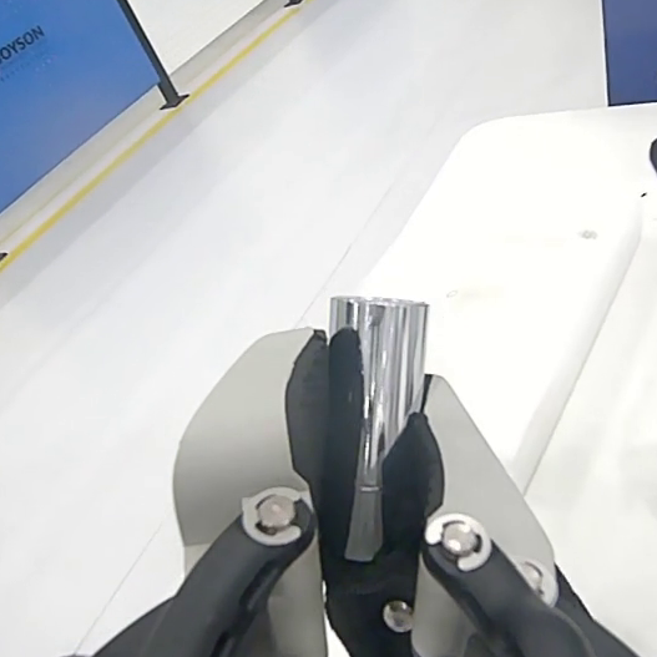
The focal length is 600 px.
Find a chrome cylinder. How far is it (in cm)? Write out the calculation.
Pixel: (389, 329)
Edges: (368, 560), (379, 298)
Size in the image = √((379 − 368)² + (560 − 298)²) = 262 px
True size ≈ 5.1 cm
Depth = focal length × true size / size in the image = 600 × 5.1 / 262 = 11.7 cm
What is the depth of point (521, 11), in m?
2.65
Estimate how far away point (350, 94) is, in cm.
263.4
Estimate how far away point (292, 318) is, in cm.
167.5
